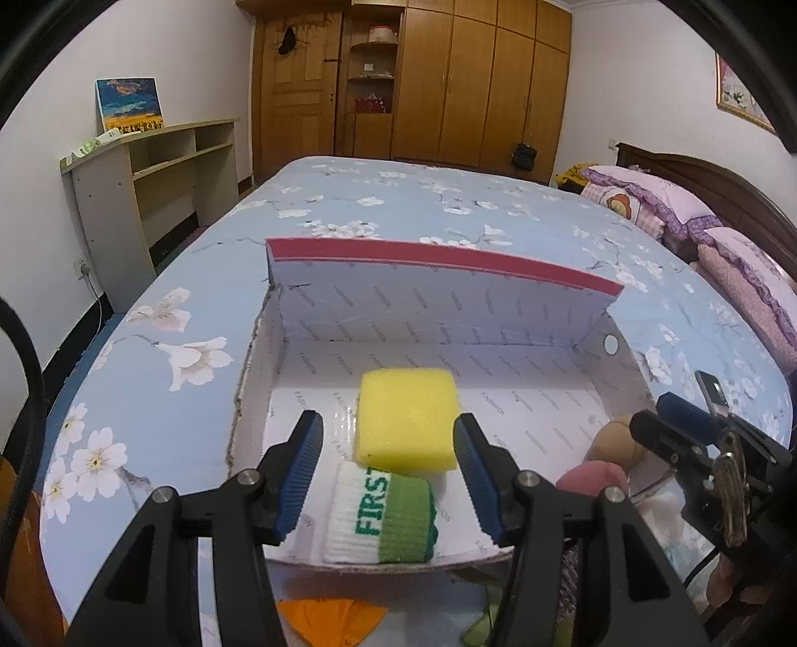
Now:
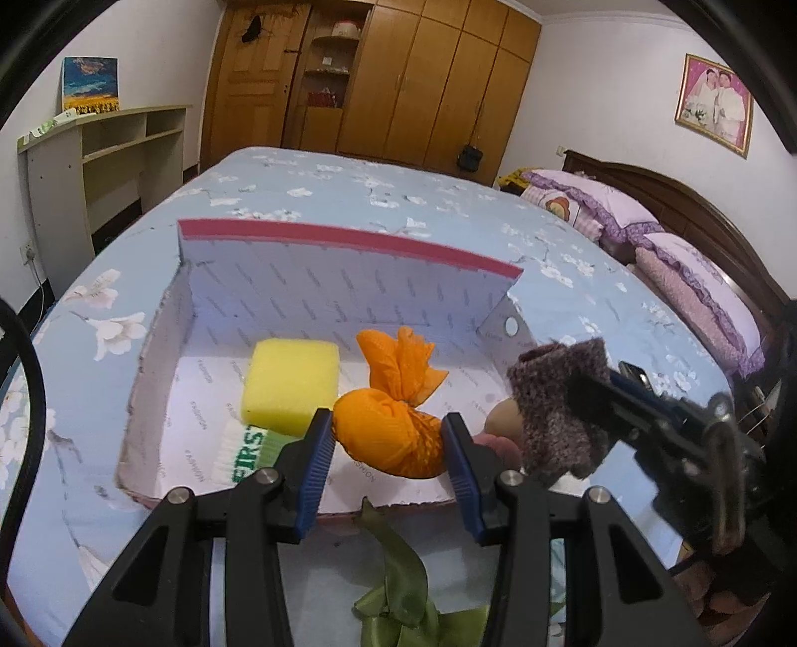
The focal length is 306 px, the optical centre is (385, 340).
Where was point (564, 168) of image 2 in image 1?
[618, 162]
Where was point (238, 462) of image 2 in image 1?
[361, 512]
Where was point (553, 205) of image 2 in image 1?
[614, 203]
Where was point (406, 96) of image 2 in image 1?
[454, 97]
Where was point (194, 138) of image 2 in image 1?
[244, 151]
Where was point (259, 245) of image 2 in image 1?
[363, 266]
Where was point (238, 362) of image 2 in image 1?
[341, 393]
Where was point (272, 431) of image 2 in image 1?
[395, 474]
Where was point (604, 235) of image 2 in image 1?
[667, 232]
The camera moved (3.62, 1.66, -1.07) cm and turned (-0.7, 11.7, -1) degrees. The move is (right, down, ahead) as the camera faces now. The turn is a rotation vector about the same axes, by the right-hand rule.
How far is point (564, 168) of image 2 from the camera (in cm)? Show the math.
Same point in image 1: (618, 162)
Lens distortion: too large to triangulate
Estimated depth ≈ 179.1 cm
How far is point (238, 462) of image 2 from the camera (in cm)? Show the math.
Same point in image 1: (361, 512)
Lens distortion: too large to triangulate
Estimated depth ≈ 13.3 cm
